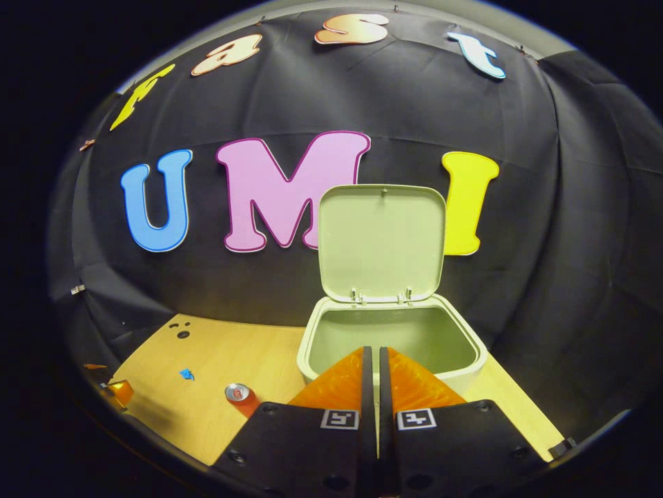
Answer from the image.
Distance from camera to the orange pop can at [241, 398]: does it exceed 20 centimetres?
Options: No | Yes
Yes
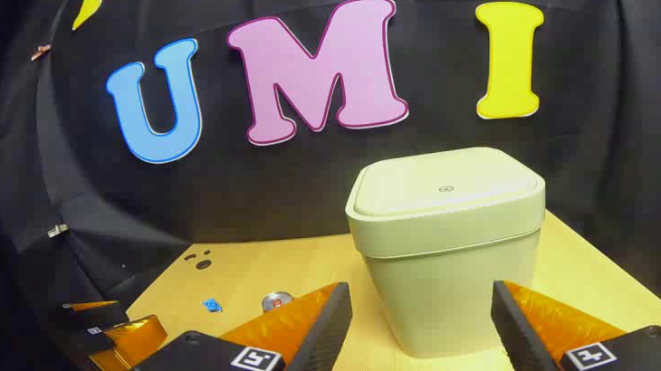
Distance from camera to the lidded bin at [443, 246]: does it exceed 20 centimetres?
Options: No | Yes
Yes
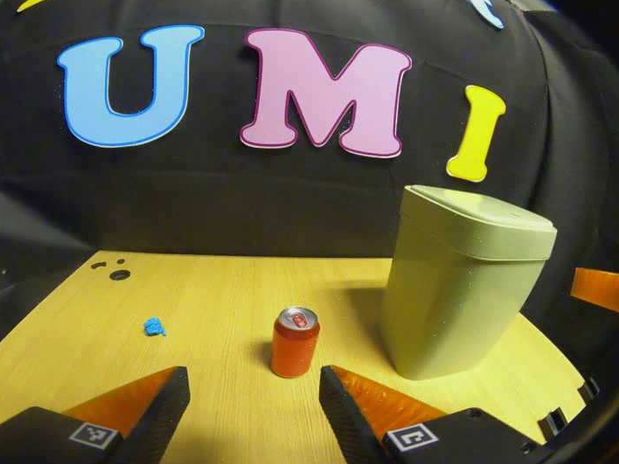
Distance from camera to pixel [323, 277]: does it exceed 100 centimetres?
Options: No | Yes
No
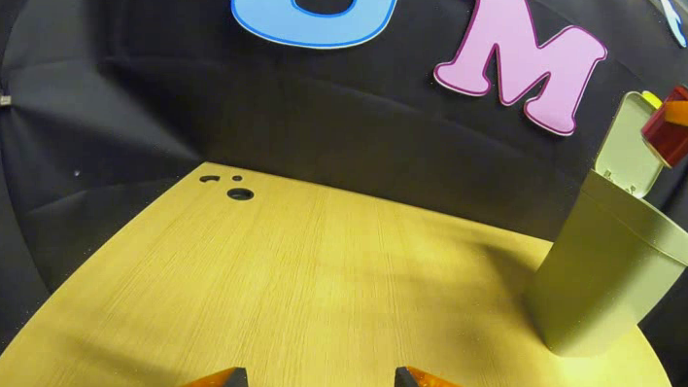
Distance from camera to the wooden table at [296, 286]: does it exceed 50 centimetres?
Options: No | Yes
No
